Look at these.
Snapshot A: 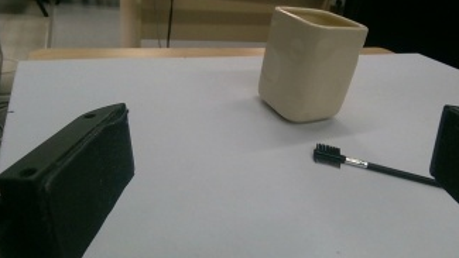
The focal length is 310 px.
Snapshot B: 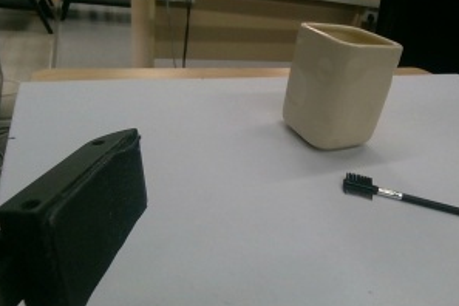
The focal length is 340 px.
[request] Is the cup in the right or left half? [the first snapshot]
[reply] Right.
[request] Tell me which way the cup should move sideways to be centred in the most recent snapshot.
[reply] Left.
